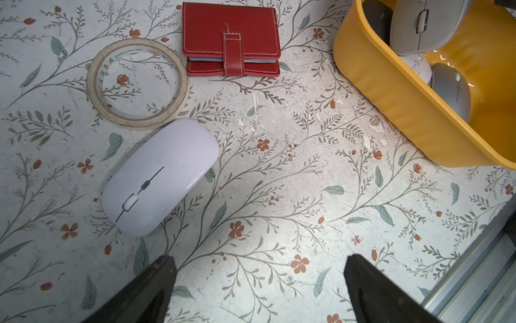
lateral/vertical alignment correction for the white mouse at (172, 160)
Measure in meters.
left 0.075; up 0.016
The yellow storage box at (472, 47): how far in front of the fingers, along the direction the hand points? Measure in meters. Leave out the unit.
0.211
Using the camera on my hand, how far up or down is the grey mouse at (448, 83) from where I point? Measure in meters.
up 0.067
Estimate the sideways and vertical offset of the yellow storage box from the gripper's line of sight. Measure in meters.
right 0.281; up 0.105
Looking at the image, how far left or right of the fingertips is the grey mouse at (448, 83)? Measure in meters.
right 0.236
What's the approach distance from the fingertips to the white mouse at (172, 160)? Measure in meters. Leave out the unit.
0.081
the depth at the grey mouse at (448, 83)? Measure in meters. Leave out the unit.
0.223
